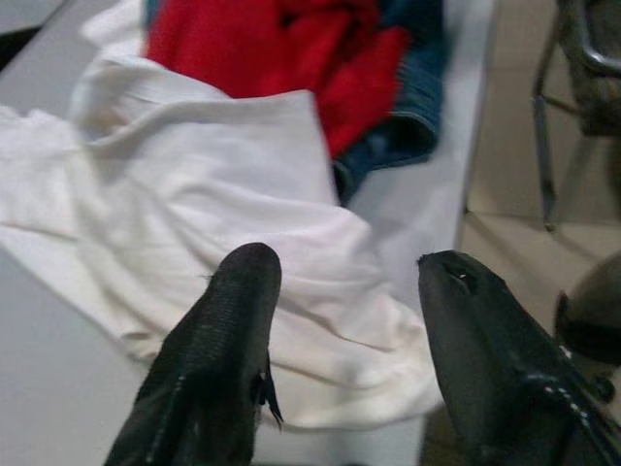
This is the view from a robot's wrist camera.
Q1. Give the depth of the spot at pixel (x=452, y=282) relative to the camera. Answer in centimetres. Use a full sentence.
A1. Seen from the camera, the spot at pixel (x=452, y=282) lies at a depth of 8.3 cm.

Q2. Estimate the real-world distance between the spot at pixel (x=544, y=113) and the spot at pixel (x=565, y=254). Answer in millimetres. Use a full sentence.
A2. Measured point to point, the spot at pixel (x=544, y=113) and the spot at pixel (x=565, y=254) are 450 mm apart.

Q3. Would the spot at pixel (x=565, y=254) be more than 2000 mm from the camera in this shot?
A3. No.

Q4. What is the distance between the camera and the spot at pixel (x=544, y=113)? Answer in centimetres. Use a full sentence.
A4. Relative to the camera, the spot at pixel (x=544, y=113) sits at a depth of 110.0 cm.

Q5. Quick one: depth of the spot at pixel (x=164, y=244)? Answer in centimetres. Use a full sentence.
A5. Looking through the camera, the spot at pixel (x=164, y=244) is about 20.8 cm away.

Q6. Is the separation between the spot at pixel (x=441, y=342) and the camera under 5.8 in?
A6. Yes.

